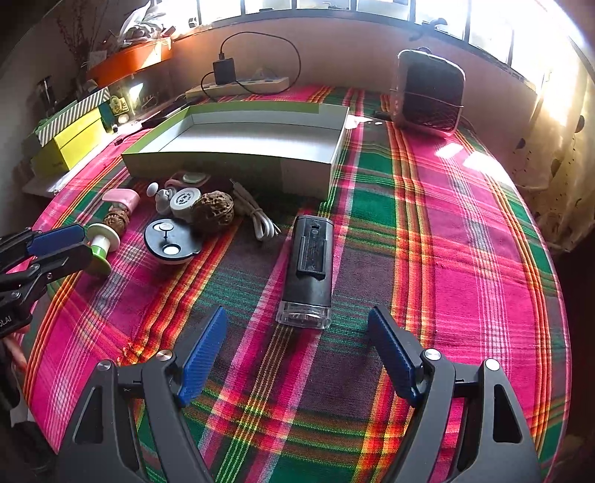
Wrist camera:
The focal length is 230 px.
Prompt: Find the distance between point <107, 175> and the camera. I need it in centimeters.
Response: 24.2 cm.

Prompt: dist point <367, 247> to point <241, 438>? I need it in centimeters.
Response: 14.0 cm.

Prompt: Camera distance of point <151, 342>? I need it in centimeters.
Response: 11.1 cm.

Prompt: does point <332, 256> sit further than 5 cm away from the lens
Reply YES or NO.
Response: YES.

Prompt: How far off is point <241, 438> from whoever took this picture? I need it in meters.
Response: 0.081 m.

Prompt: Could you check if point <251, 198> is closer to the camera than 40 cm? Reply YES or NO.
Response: YES.

